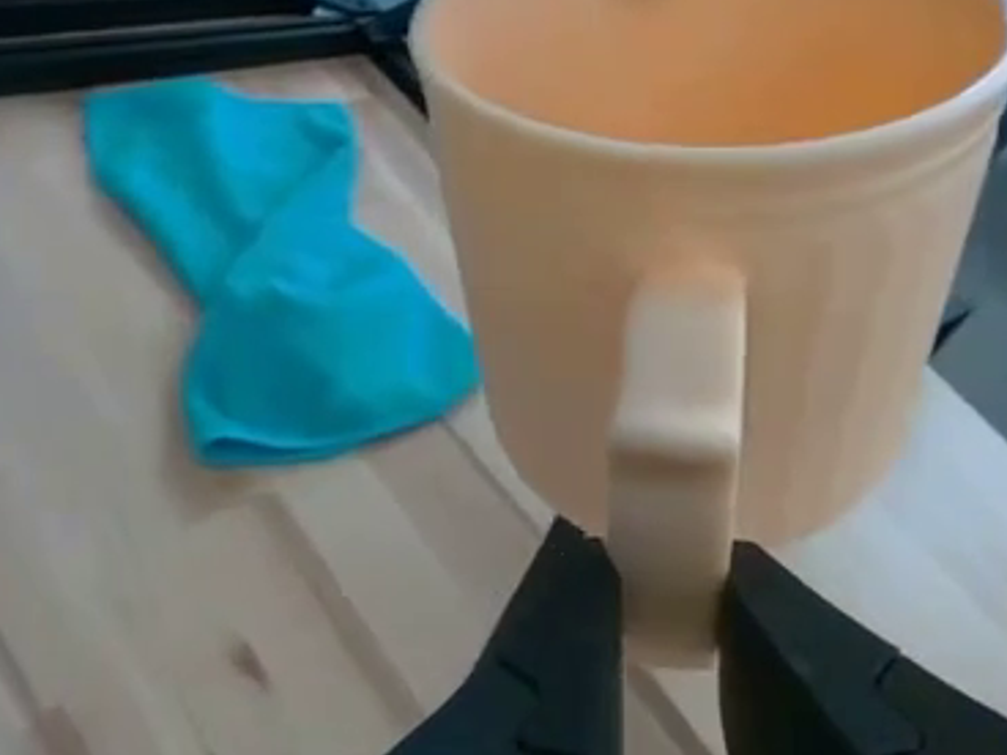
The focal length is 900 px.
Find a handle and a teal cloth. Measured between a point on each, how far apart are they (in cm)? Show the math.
Handle: pixel (679, 403), depth ≈ 9.1 cm
Teal cloth: pixel (327, 362), depth ≈ 42.5 cm
Offset in the image plane ≈ 14.1 cm
Depth offset = 42.5 − 9.1 = 33.4 cm
Distance = √(offset in the image plane² + depth offset²) = √(14.1² + 33.4²) = 36.3 cm
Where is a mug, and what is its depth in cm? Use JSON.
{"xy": [718, 127], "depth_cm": 17.1}
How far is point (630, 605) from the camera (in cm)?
9.8
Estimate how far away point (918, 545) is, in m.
0.304
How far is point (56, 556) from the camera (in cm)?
35.4
